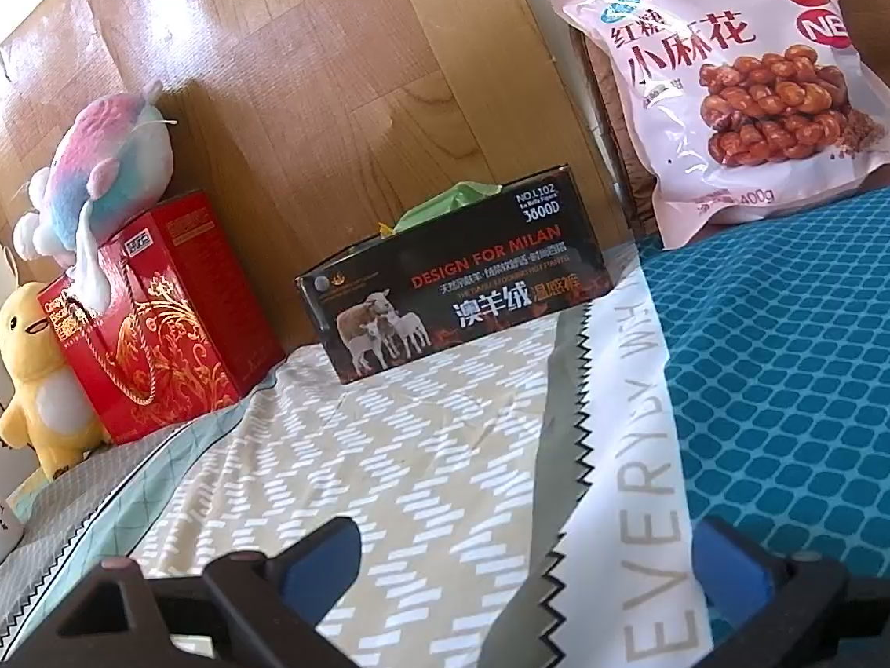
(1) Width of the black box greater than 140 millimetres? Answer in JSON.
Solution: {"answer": false}
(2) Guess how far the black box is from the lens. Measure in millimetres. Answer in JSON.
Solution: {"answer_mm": 360}
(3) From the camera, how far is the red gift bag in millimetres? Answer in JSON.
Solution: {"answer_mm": 465}
